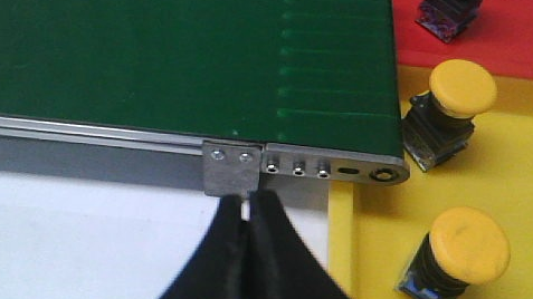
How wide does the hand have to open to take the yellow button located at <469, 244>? about 3.6 cm
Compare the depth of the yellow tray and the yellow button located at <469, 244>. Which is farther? the yellow tray
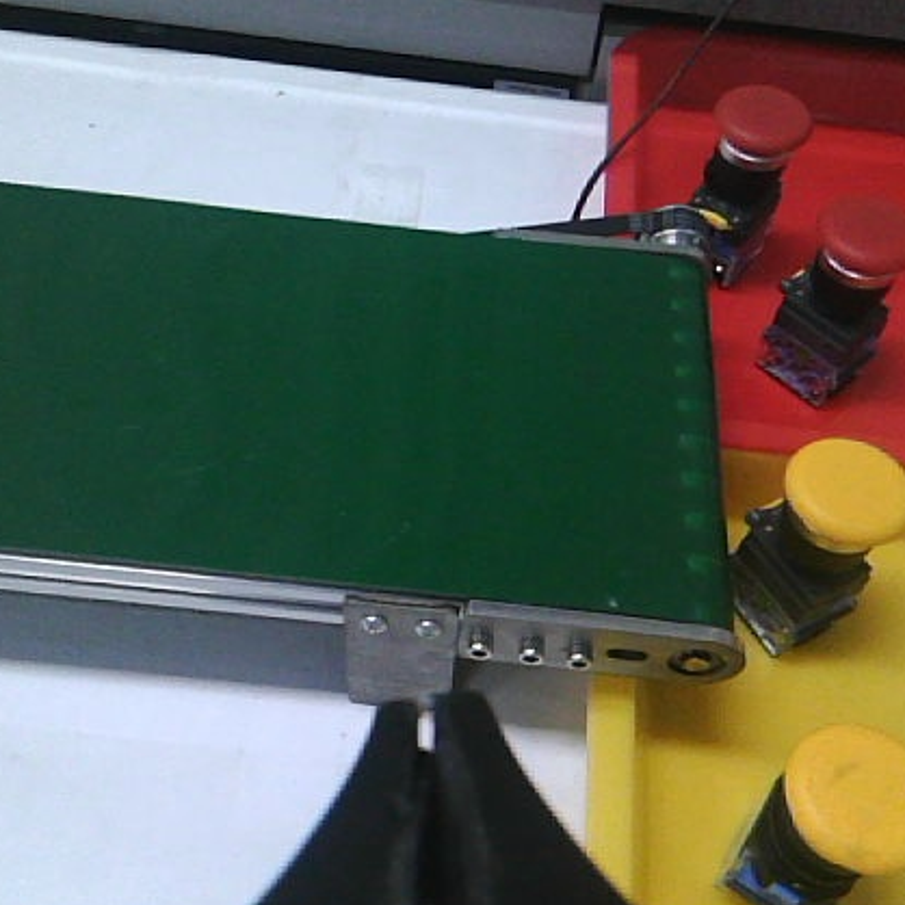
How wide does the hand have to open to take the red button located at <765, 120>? about 3.5 cm
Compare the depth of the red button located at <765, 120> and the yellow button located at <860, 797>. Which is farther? the red button
